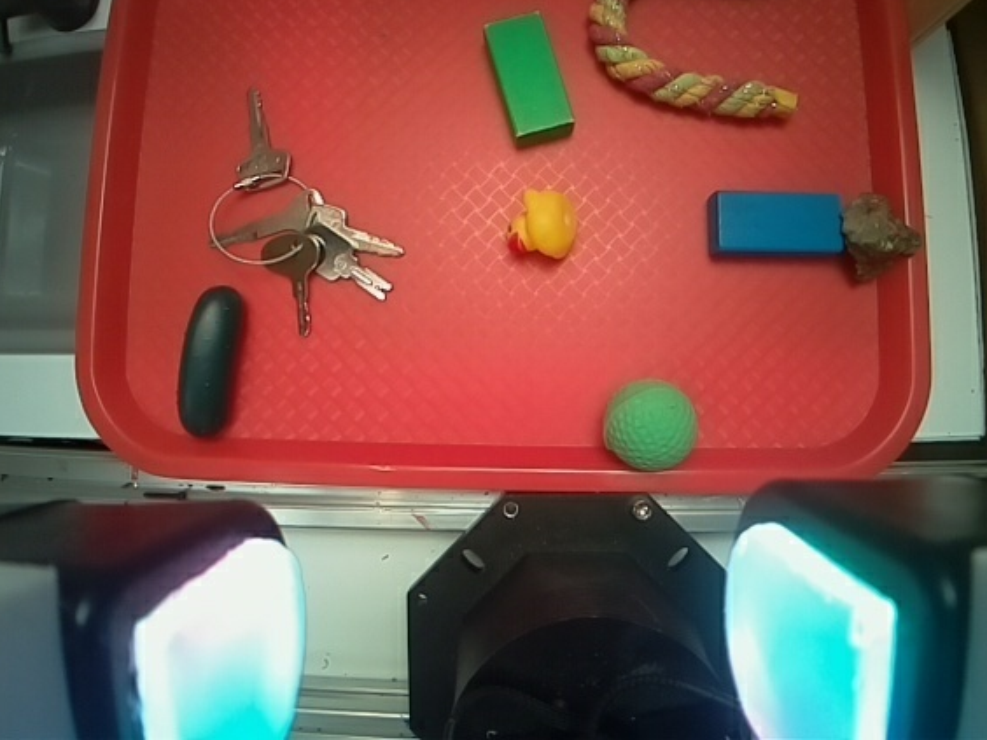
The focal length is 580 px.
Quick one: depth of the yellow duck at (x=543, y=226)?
26.7 centimetres.
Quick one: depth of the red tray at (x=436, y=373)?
29.0 centimetres.
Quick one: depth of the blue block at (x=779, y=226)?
27.6 centimetres.
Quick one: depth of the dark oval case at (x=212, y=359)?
27.2 centimetres.
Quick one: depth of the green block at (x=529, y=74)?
28.6 centimetres.
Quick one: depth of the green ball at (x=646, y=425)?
25.8 centimetres.
